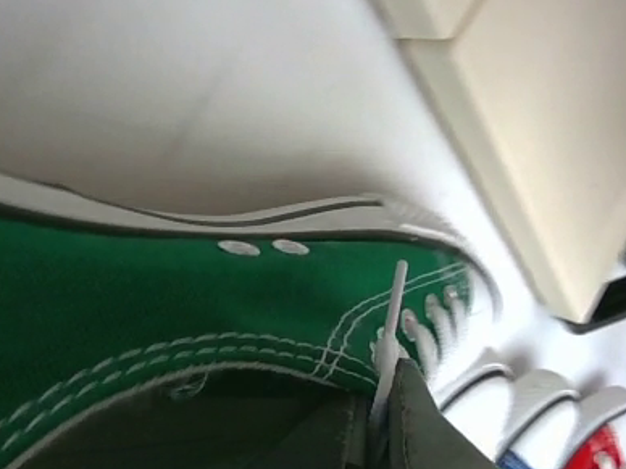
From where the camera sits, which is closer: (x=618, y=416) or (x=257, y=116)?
(x=257, y=116)

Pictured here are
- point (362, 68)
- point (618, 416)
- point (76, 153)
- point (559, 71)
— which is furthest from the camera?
point (618, 416)

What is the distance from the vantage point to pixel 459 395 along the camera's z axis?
0.278 m

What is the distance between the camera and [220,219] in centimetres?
19.6

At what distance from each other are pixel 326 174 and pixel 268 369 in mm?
111

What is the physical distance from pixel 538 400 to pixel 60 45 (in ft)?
0.990

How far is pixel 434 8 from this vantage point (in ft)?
0.681

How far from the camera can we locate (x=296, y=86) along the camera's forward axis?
0.695 ft

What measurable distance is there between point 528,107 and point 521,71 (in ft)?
0.056

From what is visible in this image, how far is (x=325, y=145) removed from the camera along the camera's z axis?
0.745 feet

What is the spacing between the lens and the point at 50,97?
164 millimetres

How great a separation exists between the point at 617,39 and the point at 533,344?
192 mm

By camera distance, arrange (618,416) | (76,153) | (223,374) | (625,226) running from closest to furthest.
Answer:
(223,374), (76,153), (625,226), (618,416)

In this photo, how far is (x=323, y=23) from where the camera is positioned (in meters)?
0.212

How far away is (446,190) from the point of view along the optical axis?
0.929 feet

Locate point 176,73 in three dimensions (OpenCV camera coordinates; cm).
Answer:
(-3.7, -4.4, 18.4)

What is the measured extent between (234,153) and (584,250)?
22.7 cm

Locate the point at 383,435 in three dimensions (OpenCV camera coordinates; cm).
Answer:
(1.1, 3.2, 9.7)

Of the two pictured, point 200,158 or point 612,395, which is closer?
point 200,158

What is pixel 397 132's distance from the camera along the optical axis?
0.824ft

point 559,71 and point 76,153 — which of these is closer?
point 76,153

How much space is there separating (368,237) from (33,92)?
0.102 meters

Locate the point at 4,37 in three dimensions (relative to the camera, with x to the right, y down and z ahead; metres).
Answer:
(-0.070, -0.044, 0.154)
